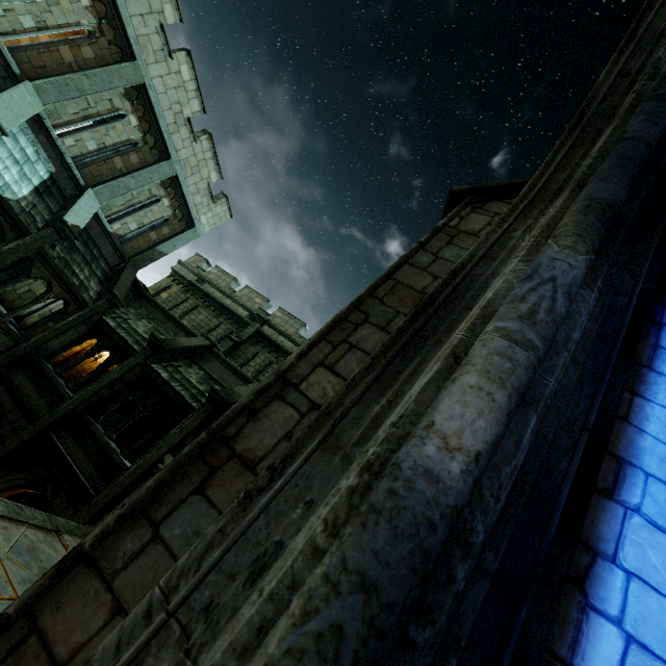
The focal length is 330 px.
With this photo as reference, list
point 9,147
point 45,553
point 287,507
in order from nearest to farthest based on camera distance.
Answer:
point 287,507 → point 45,553 → point 9,147

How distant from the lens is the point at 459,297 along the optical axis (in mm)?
1255

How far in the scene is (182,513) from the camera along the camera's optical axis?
215cm

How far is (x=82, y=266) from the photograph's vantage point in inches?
492

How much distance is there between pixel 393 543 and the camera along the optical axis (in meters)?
0.59

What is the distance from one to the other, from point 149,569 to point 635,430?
347 cm

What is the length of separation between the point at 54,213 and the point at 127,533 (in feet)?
43.7

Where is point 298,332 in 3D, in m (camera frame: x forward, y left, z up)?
(18.59, 1.95, 0.03)

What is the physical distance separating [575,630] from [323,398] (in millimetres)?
1971

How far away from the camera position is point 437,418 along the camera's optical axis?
0.76m

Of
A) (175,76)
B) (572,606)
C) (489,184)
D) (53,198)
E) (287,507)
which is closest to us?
(287,507)

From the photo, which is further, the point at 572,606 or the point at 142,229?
the point at 142,229

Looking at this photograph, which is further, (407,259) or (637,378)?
(407,259)

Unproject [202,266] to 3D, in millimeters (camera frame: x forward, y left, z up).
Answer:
(22500, 8824, 4465)

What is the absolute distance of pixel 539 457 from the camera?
81 centimetres

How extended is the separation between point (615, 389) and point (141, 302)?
1793cm

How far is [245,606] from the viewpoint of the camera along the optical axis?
604 millimetres

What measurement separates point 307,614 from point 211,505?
76.2 inches

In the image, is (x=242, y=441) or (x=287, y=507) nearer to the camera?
(x=287, y=507)

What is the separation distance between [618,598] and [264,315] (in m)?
18.5

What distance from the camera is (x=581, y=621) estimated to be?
5.97 feet

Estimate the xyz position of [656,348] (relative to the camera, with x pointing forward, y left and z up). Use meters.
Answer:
(3.02, -2.93, -0.14)

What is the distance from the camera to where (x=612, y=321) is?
1.18 metres
